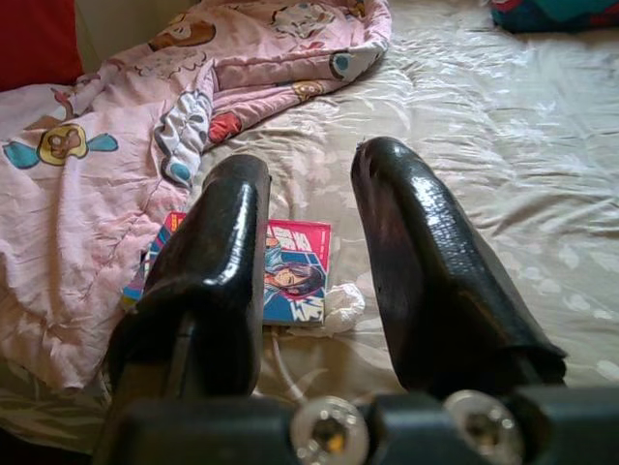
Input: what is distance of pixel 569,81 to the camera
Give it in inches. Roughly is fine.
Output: I'd say 31 inches.
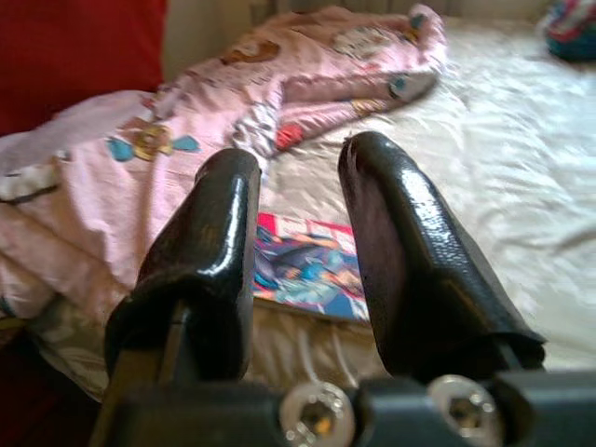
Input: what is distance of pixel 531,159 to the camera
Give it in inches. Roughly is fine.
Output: I'd say 26 inches.
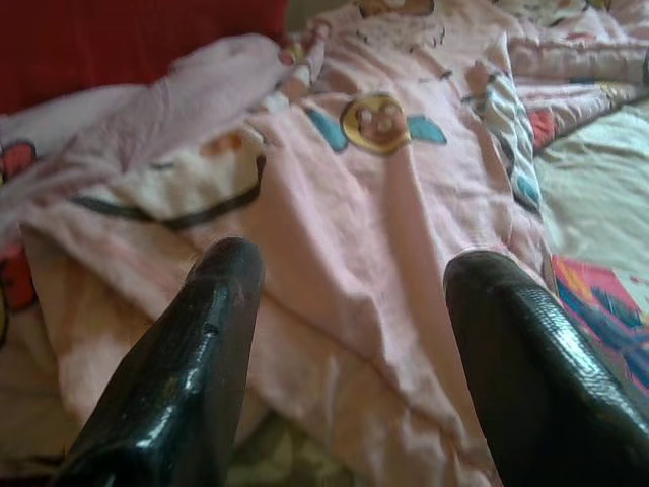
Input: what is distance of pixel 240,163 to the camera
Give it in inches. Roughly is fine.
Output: I'd say 11 inches.
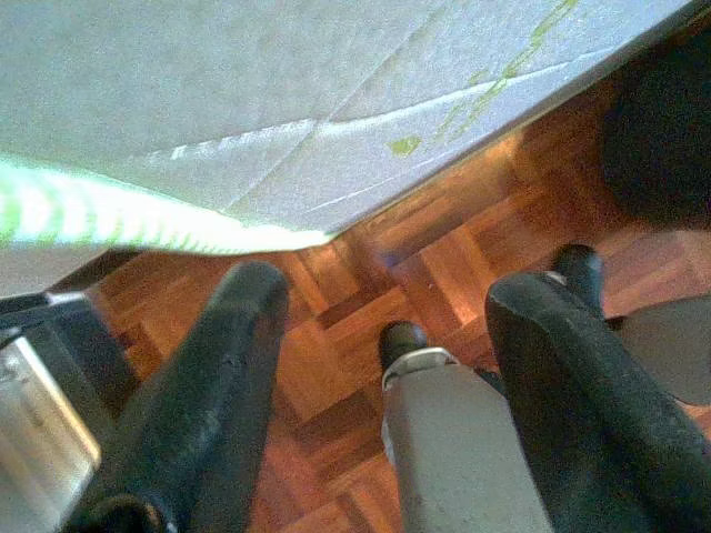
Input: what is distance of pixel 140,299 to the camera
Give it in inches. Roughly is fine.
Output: I'd say 26 inches.
